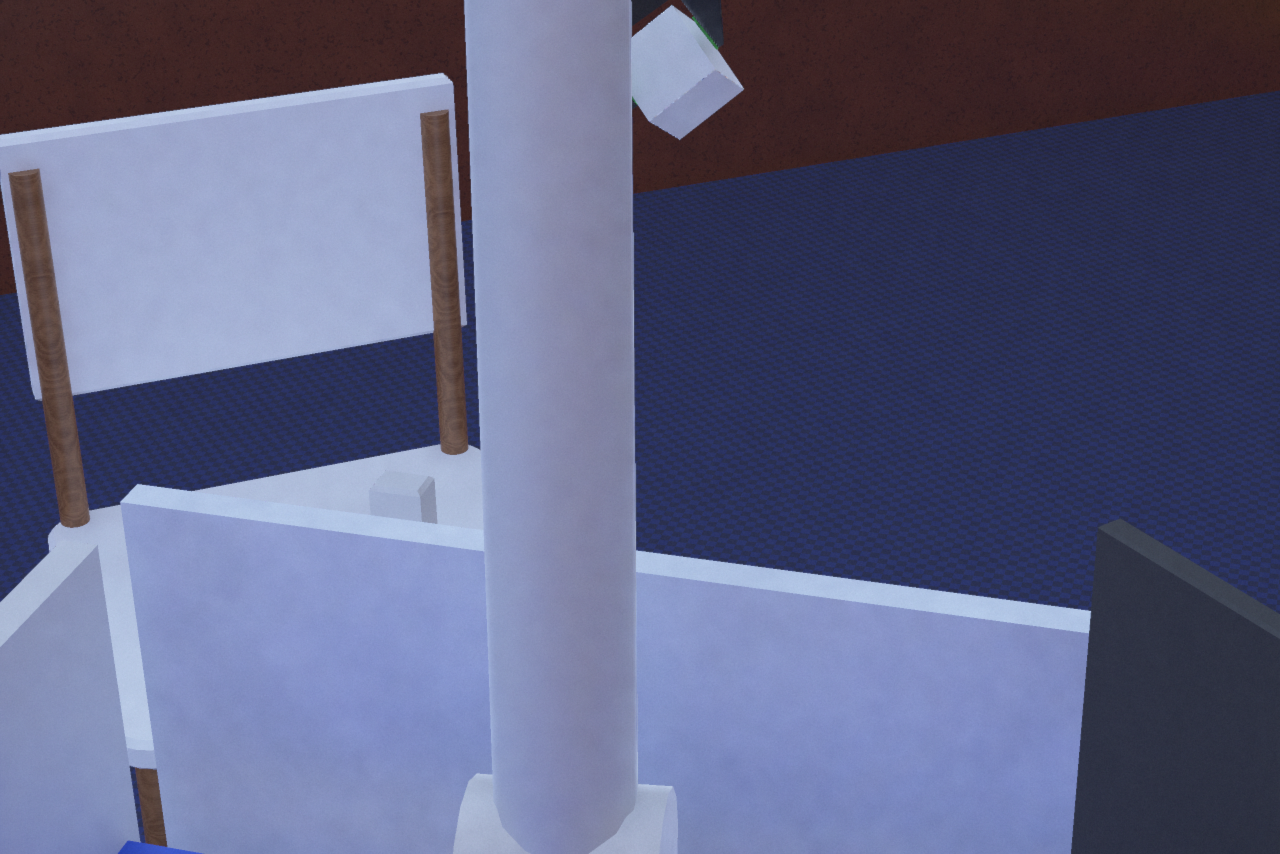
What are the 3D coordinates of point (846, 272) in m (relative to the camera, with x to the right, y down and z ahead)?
(0.337, -0.252, 3.897)

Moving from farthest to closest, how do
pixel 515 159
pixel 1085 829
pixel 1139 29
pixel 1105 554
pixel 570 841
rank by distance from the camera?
pixel 1139 29
pixel 570 841
pixel 515 159
pixel 1085 829
pixel 1105 554

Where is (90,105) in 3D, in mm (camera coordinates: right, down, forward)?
(-874, -511, 3795)

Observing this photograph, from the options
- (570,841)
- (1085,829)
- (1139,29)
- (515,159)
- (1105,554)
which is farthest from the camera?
(1139,29)

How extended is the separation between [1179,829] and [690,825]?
2.075 ft

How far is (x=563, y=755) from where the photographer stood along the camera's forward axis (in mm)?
1003

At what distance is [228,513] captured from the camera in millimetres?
1244

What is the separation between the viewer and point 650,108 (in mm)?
1309

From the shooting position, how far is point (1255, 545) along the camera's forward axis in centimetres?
310.6

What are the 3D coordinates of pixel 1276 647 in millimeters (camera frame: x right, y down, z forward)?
(156, 54, 583)

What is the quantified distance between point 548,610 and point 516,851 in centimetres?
12.0

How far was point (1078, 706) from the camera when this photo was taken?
45.19 inches

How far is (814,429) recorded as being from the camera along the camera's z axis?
3414mm

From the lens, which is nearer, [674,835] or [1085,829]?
[1085,829]

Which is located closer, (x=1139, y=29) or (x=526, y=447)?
(x=526, y=447)

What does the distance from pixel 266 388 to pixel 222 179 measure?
1388mm

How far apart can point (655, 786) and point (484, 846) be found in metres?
0.084

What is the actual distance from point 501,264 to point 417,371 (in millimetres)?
2694

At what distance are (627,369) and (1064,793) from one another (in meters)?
0.367

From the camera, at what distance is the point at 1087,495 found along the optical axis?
127.20 inches

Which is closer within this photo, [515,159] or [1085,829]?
[1085,829]

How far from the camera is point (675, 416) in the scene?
11.343 feet

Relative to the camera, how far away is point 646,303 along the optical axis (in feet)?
12.481
